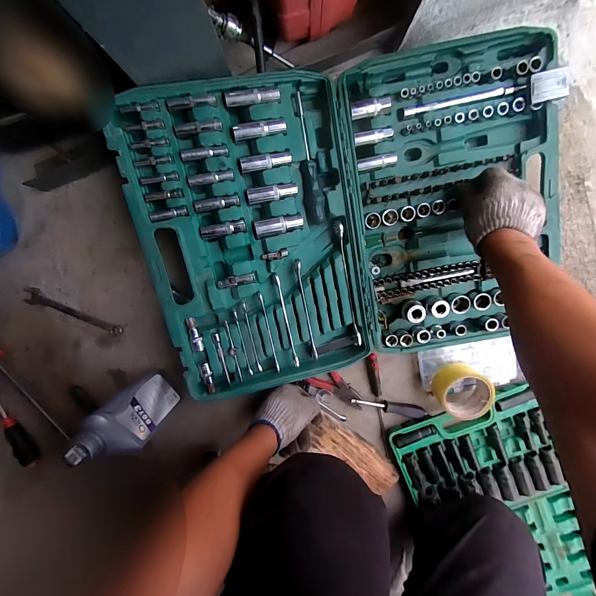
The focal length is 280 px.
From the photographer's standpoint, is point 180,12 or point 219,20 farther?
point 219,20

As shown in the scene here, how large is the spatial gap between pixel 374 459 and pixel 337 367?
0.22 meters

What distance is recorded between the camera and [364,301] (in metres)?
0.48

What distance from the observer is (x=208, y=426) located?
0.56 metres

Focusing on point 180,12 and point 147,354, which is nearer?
point 180,12

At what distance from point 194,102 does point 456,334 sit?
54.4cm

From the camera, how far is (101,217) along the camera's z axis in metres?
0.52

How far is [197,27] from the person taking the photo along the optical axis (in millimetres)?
346

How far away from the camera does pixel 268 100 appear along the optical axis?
1.315 feet

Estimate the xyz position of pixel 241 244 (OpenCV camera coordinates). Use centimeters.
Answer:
(-8.8, -8.3, 43.4)

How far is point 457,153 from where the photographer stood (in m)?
0.45

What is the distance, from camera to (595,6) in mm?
484

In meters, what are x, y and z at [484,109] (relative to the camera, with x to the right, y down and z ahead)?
(0.282, -0.284, 0.423)

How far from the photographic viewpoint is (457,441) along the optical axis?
0.55 metres

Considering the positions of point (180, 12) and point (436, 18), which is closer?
point (180, 12)

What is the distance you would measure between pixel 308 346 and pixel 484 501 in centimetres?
41.0

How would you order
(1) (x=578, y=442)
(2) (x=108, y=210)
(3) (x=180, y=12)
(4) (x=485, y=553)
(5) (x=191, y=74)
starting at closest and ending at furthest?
(1) (x=578, y=442), (3) (x=180, y=12), (5) (x=191, y=74), (4) (x=485, y=553), (2) (x=108, y=210)

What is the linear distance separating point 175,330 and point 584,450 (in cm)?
46.7

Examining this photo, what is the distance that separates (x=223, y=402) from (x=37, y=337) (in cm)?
38.3

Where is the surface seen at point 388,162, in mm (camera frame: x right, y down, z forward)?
(143, -214, 444)

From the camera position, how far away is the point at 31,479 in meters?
0.57

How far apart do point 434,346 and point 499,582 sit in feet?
1.12

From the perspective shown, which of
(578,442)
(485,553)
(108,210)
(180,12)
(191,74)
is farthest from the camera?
(108,210)
